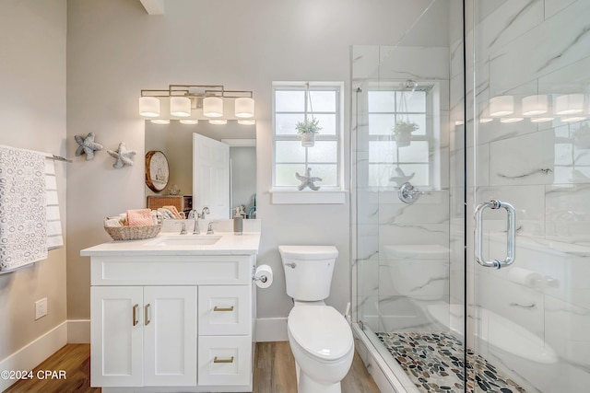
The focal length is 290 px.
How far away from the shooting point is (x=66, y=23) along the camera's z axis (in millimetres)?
2139

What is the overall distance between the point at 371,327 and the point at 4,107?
2.63 metres

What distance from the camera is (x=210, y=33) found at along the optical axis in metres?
2.18

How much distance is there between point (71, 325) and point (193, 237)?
116 centimetres

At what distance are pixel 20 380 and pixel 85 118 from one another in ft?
5.72

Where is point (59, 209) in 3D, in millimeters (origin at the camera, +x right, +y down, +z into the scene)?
(-1661, 91, 2047)

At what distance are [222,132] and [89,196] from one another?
109 centimetres

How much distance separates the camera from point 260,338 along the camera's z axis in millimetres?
2215

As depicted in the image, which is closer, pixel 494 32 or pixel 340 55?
pixel 494 32

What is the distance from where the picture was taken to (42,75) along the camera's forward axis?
194 cm

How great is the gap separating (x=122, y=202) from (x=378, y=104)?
1982 mm

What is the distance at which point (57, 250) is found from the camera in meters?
2.09

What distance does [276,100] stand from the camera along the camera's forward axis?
2.32m

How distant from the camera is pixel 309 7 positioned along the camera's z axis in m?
2.20

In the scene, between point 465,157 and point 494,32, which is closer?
point 465,157

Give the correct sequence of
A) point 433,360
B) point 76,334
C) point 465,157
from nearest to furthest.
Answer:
point 465,157 → point 433,360 → point 76,334

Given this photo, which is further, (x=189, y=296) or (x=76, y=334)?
(x=76, y=334)

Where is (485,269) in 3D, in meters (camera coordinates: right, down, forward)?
(1.07, 0.41, 1.63)

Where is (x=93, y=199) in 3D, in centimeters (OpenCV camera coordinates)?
(-150, 2, 216)

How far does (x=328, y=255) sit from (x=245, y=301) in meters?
0.66

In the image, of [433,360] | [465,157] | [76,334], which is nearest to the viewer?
[465,157]

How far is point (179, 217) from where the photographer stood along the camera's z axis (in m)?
2.21

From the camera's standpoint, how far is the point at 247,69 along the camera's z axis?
2197 mm
